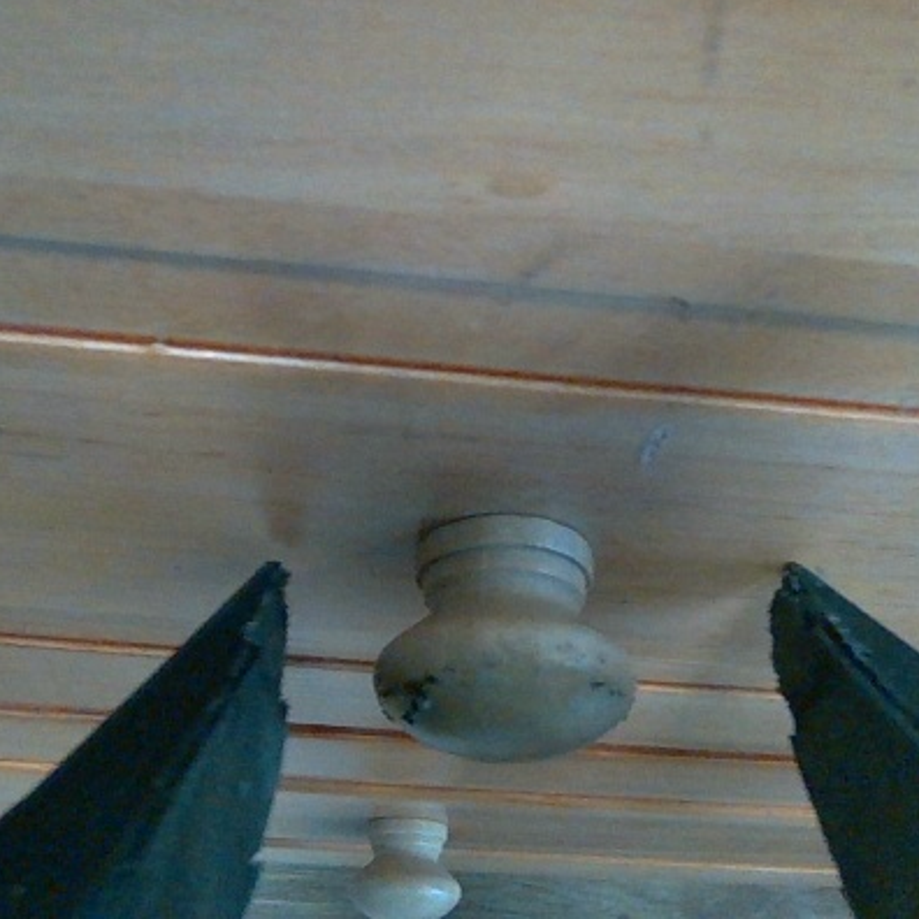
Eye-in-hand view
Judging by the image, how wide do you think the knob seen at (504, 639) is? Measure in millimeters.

About 19 mm, judging by the image.

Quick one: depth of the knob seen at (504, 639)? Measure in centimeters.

It's about 8.1 cm away.

